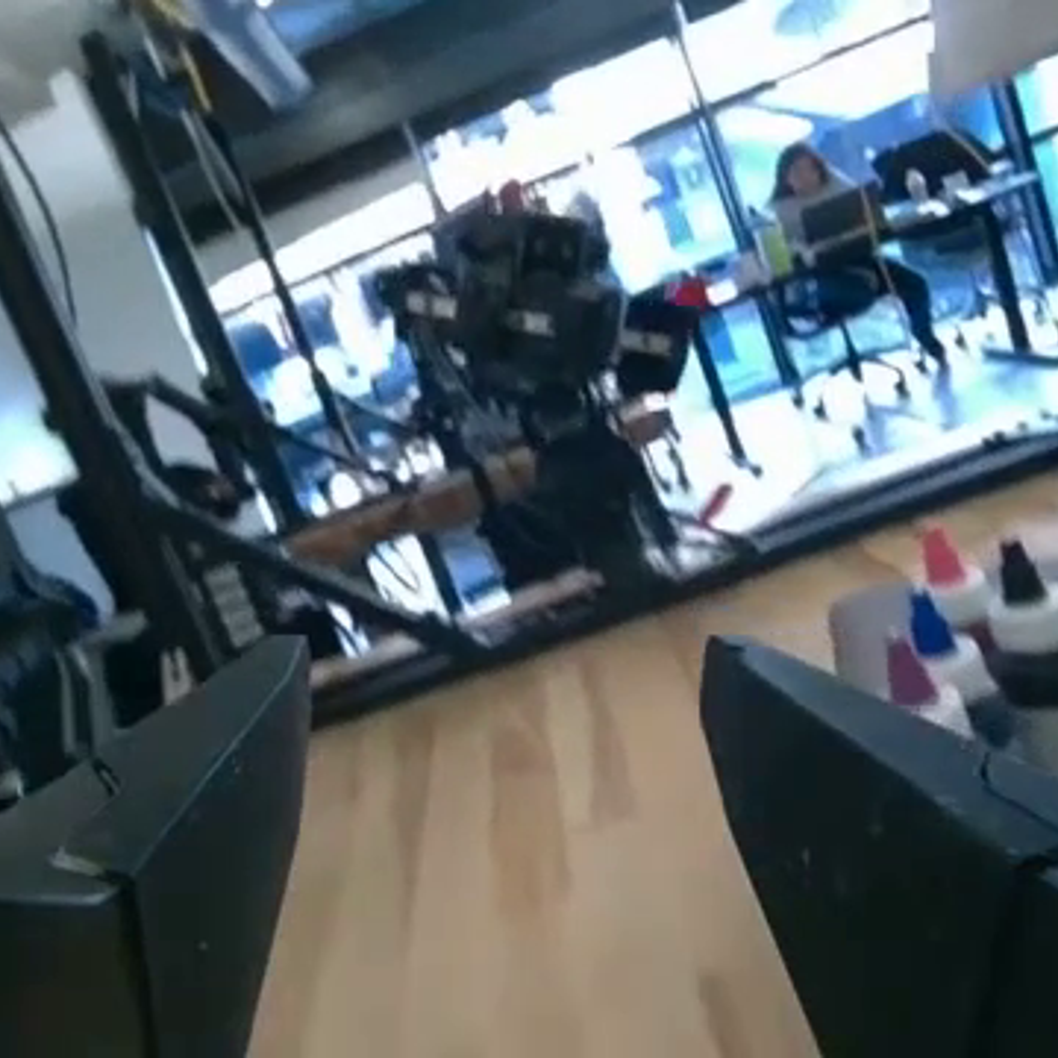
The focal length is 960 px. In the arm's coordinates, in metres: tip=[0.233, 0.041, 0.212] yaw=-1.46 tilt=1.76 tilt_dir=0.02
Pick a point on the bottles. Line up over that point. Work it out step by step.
Bottles: at (971, 662)
Where the gripper would land: below the picture
Offset right in the picture: about 0.137 m
Offset up in the picture: about 0.216 m
Picture right, in the arm's axes = (cos(yaw), sin(yaw)) = (cos(-1.46), sin(-1.46)) = (0.111, -0.994)
Picture up, in the arm's axes = (-sin(yaw), cos(yaw)) = (0.994, 0.111)
Move = offset right * picture right + offset up * picture up = 0.137 * (0.111, -0.994) + 0.216 * (0.994, 0.111) = (0.230, -0.112) m
Target = tip + move = (0.233, 0.041) + (0.230, -0.112) = (0.463, -0.071) m
Length of the move = sqrt(0.230^2 + (-0.112)^2) = 0.256 m
Lined up before moving (within 0.02 m)? 0.256 >= 0.02, so no
